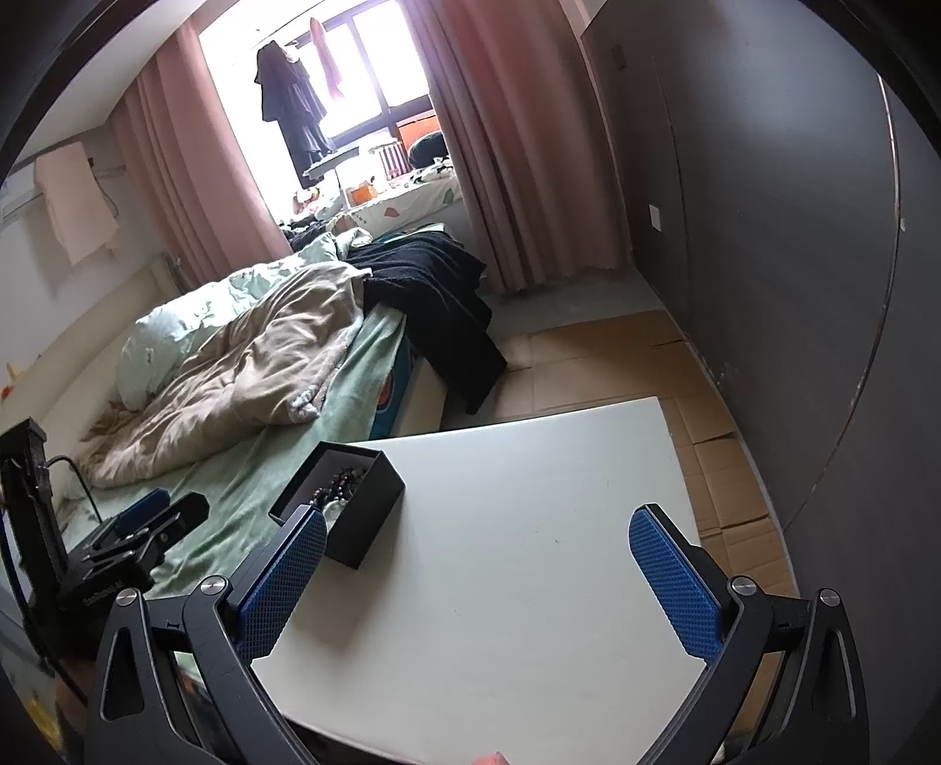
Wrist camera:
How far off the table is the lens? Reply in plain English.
The camera is at 28.4 centimeters.
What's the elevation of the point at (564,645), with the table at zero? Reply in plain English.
It's 0.0 centimeters up.
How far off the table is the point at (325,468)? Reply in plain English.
It's 3.3 centimeters up.
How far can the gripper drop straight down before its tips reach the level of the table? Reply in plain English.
The tips are 17.8 centimeters up.
